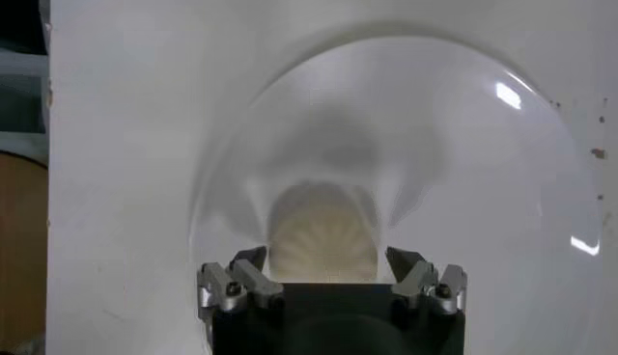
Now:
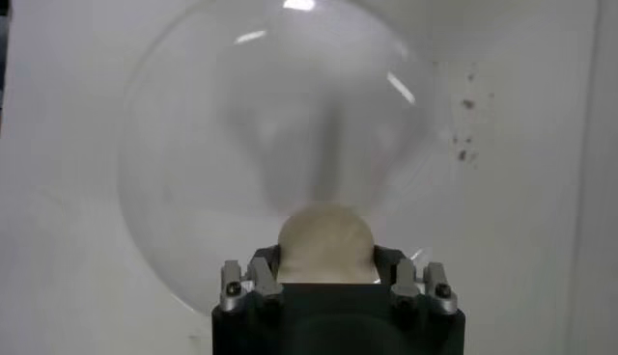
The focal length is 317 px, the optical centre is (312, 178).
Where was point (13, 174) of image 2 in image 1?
[68, 288]
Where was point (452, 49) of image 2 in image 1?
[578, 87]
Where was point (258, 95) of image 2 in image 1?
[353, 168]
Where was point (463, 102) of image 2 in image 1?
[594, 151]
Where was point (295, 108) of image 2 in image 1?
[398, 179]
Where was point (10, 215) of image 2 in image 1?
[68, 338]
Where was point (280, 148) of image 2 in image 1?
[382, 229]
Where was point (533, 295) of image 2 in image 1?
out of view
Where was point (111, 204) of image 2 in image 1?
[185, 314]
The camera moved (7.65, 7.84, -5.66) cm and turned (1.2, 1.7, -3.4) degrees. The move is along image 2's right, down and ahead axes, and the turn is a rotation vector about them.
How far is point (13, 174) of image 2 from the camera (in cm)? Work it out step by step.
Same point in image 1: (68, 288)
Lens distortion: small
Without the rotation = (68, 288) rotated by (-1.2, -1.7, 3.4) degrees = (44, 283)
Parallax in y = 283 − 174 = 109 px
Pixels from centre = 283 − 178 = 105 px
Depth = (focal length × move down − pixels from centre × move ahead) / parallax = (317 × 7.84 − 105 × (-5.66)) / 109 = (2485.28 − (-594.3)) / 109 = 3079.58 / 109 = 28.3 cm
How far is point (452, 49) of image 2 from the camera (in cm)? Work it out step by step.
Same point in image 1: (578, 87)
Lens distortion: small
Without the rotation = (578, 87) rotated by (-1.2, -1.7, 3.4) degrees = (566, 111)
Parallax in x = 566 − 452 = 114 px
Pixels from centre = 566 − 312 = 254 px
Depth = (focal length × move right − pixels from centre × move ahead) / parallax = (317 × 7.65 − 254 × (-5.66)) / 114 = (2425.05 − (-1437.64)) / 114 = 3862.69 / 114 = 33.9 cm
